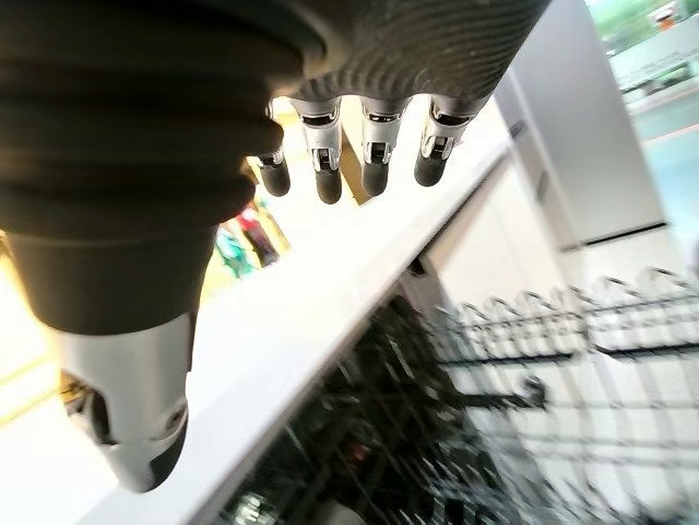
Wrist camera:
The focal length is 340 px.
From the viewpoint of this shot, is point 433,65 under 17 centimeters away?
yes
